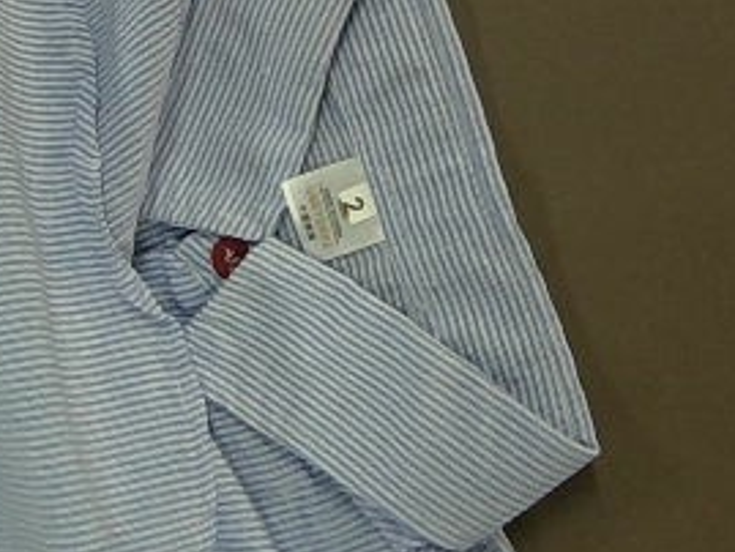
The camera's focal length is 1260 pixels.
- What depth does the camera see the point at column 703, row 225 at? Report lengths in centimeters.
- About 34.5 centimeters from the camera.
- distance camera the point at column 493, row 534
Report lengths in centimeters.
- Looks like 35.6 centimeters.
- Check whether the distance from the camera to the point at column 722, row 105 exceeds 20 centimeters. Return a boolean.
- true
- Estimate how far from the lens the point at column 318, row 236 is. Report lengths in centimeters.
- Roughly 36.4 centimeters from the viewpoint.
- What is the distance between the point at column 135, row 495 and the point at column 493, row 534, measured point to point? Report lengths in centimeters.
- My estimate is 9.9 centimeters.
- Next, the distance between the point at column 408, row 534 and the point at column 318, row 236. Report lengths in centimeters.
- Somewhere around 8.5 centimeters.
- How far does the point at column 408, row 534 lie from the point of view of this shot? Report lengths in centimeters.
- About 35.4 centimeters.
